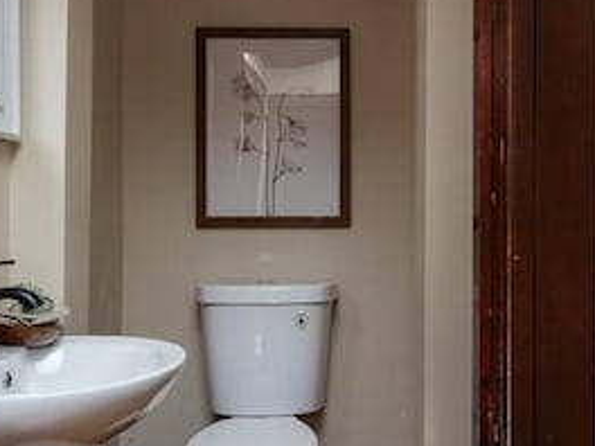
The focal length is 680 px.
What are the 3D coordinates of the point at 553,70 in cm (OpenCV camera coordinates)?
(26, -15, 66)

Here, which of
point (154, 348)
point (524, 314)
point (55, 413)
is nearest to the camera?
point (524, 314)

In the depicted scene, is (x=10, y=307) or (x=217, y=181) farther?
(x=217, y=181)

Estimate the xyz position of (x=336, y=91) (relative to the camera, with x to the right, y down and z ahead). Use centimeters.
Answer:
(14, -45, 231)

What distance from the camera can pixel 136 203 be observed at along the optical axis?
2.38 meters

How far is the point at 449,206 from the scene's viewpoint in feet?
5.21

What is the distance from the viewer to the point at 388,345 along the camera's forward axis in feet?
7.75

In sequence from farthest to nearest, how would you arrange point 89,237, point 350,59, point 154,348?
point 350,59 > point 89,237 > point 154,348

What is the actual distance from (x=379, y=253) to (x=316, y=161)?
0.38m

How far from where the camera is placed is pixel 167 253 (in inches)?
93.7

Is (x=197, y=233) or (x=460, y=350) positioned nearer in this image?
(x=460, y=350)

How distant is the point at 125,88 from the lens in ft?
7.75

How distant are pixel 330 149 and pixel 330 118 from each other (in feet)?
0.35

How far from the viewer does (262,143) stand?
7.68ft

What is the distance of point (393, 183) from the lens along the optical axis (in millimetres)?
2343

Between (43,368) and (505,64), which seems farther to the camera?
(43,368)

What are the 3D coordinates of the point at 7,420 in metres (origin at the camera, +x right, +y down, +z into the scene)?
(-0.42, 0.29, 1.08)

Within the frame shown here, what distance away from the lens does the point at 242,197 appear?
2.35m

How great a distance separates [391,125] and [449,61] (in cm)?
77

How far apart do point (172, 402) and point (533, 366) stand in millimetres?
1875

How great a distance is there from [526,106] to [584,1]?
12 cm

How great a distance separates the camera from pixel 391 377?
2.37 metres

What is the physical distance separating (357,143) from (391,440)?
3.35 feet
